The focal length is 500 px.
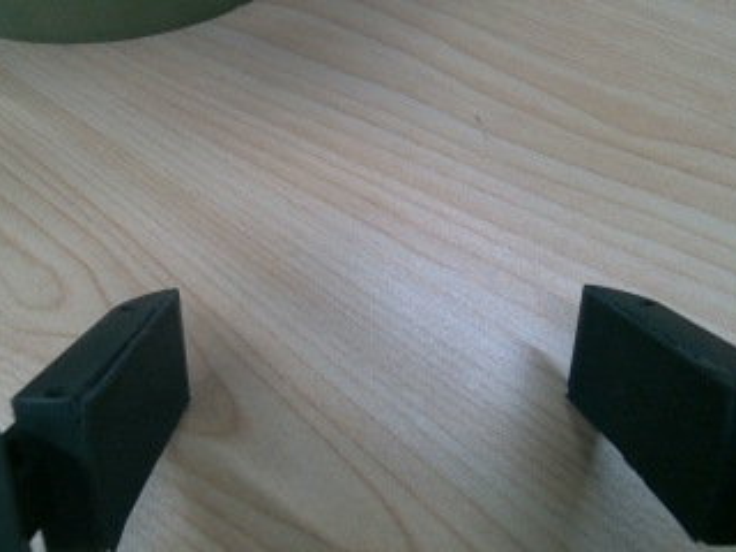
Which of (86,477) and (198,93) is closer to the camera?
(86,477)

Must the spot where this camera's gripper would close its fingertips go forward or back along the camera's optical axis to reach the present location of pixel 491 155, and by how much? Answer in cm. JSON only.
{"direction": "forward", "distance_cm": 2.3}

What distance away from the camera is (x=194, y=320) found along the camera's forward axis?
0.107m

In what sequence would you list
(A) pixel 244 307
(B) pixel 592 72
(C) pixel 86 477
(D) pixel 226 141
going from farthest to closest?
(B) pixel 592 72, (D) pixel 226 141, (A) pixel 244 307, (C) pixel 86 477

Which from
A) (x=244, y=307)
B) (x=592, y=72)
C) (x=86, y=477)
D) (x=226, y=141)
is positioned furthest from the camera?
(x=592, y=72)

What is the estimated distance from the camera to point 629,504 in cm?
9.5

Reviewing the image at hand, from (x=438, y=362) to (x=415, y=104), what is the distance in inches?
3.02

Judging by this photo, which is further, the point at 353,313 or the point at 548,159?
the point at 548,159

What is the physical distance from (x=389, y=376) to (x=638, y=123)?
0.104 metres

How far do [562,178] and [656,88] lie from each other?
0.049 metres

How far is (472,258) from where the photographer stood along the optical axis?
0.391 ft

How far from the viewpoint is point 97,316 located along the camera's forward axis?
10.6 cm

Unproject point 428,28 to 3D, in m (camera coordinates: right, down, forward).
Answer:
(0.019, -0.079, 0.161)

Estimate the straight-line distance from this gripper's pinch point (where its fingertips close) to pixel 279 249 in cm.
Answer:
2.7

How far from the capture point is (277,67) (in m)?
0.148

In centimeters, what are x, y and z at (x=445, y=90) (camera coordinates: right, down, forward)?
(2.2, -5.4, 14.7)

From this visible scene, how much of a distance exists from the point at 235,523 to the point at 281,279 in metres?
0.051

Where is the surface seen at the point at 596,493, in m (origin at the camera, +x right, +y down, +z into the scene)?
(0.043, 0.041, 0.096)

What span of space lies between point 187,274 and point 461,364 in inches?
2.52

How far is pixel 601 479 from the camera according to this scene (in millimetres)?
97

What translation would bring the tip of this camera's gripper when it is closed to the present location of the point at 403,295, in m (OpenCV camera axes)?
(0.007, -0.004, 0.000)

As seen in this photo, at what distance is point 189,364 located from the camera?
0.103m

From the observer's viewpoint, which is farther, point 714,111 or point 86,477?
point 714,111

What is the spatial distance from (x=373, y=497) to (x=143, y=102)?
0.398 ft

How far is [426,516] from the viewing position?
0.091 meters

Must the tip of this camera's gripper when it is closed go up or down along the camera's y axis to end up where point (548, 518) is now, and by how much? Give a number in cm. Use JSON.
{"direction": "down", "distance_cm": 3.6}

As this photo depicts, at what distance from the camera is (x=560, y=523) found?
9.2 centimetres
